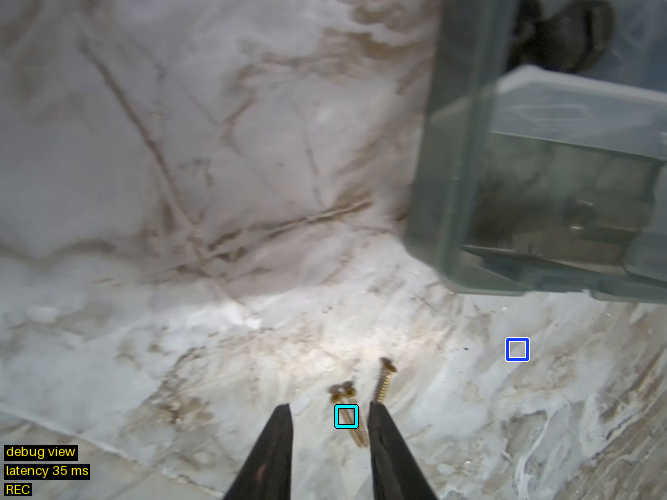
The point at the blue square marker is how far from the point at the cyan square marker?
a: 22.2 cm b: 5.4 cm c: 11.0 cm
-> c
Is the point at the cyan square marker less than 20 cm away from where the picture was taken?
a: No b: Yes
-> b
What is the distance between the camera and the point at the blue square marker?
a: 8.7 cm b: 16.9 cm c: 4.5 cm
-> b
